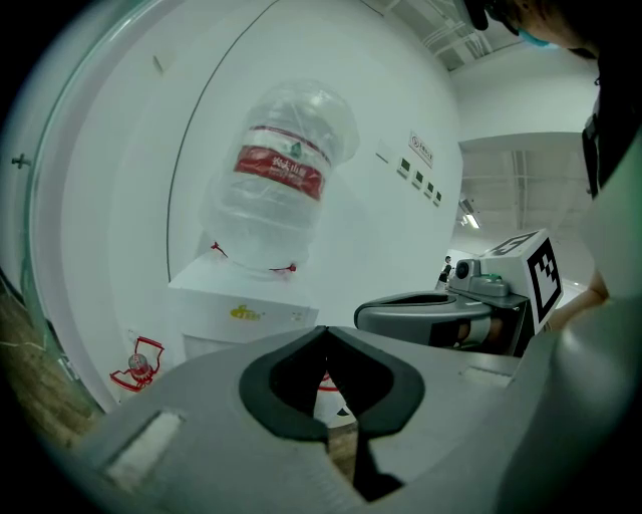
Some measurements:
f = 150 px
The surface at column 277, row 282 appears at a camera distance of 33 cm.
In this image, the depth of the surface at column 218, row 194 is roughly 24 cm.
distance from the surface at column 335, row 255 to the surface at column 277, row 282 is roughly 32 cm
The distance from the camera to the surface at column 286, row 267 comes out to 36 cm.
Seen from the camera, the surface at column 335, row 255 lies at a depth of 61 cm.
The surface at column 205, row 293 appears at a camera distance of 21 cm.
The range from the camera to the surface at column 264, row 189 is 24 cm.
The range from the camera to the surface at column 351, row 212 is 60 cm.
